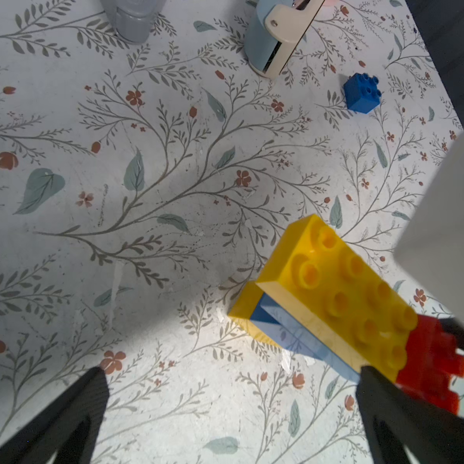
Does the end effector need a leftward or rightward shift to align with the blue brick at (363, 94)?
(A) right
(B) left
(A) right
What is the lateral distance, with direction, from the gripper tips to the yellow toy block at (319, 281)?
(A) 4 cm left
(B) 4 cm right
(B) 4 cm right
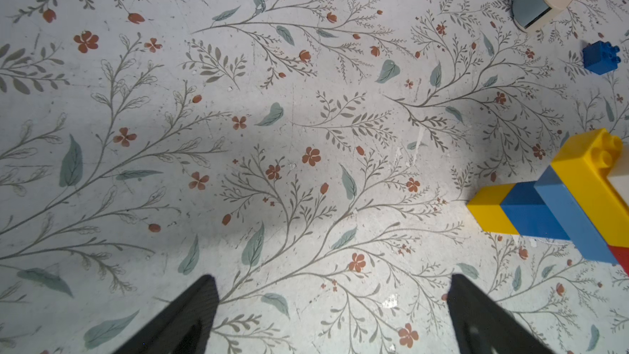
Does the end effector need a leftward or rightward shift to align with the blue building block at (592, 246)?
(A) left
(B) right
(B) right
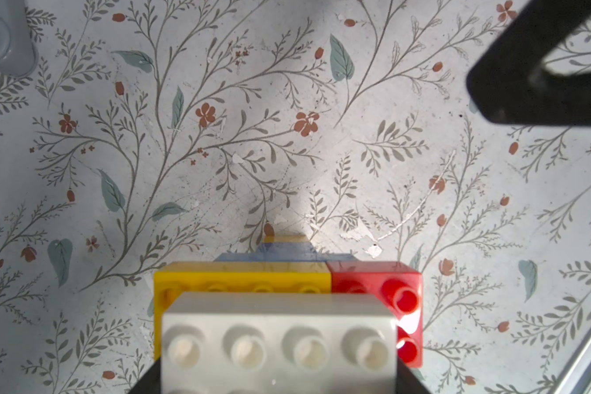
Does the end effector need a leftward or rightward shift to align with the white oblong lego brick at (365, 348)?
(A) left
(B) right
(B) right
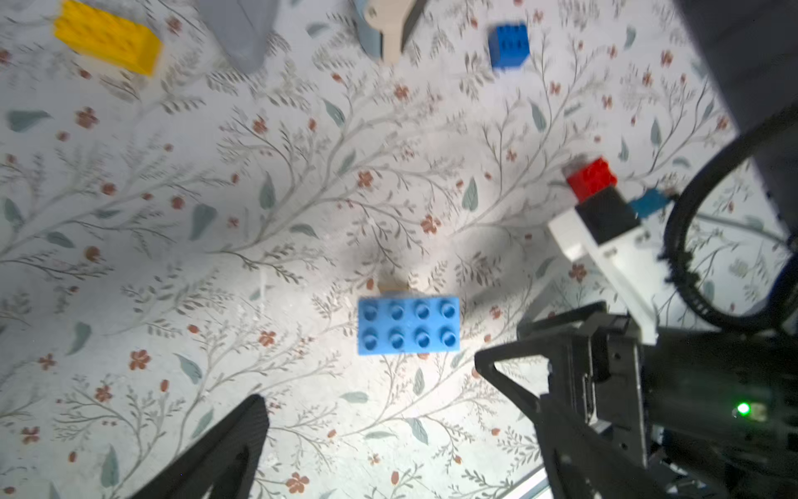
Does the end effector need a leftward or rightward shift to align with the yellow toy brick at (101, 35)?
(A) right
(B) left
(B) left
